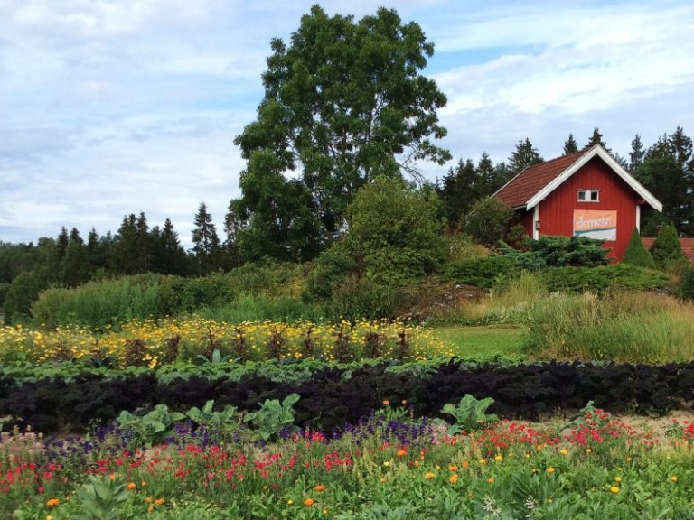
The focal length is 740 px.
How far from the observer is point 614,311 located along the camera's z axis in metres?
9.93

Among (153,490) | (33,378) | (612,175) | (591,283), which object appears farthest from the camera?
(612,175)

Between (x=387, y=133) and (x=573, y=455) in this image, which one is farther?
(x=387, y=133)

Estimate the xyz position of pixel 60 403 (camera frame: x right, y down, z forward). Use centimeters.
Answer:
(-200, 101, 545)

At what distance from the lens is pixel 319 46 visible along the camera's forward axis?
29367 millimetres

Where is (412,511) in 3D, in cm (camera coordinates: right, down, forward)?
(27, 105, 308)

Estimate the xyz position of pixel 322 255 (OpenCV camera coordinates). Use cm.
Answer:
(-55, -9, 1699)

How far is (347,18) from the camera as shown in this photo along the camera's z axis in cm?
2973

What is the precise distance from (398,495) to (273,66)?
28755 millimetres

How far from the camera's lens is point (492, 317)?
1370cm

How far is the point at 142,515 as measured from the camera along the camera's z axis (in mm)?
3405

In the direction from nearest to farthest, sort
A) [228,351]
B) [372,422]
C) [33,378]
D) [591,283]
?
[372,422], [33,378], [228,351], [591,283]

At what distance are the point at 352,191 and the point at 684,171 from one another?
4264cm

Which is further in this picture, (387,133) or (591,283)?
(387,133)

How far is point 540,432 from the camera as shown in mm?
4748

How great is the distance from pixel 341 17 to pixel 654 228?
1329 inches

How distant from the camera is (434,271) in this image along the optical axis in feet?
56.2

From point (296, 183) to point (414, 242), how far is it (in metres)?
12.5

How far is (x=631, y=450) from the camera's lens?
4052 mm

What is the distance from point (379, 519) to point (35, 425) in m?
3.26

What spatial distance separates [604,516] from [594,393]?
2.98 m

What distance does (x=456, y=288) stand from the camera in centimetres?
1566
